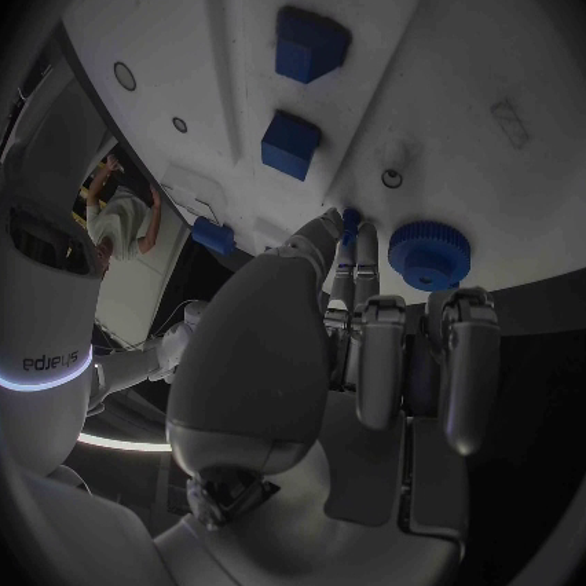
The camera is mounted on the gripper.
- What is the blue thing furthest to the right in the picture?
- A blue gear
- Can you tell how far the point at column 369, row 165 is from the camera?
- It's 8.2 cm away.
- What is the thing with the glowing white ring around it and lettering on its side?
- It looks like part of a robot arm.
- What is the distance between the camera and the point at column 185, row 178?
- Somewhere near 15.3 cm.
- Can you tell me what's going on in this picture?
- A robotic hand is pinching a small blue part against a pale board that holds several other blue pieces, with another robot arm and a person in the background.
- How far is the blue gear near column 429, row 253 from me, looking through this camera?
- Approximately 9.7 cm.
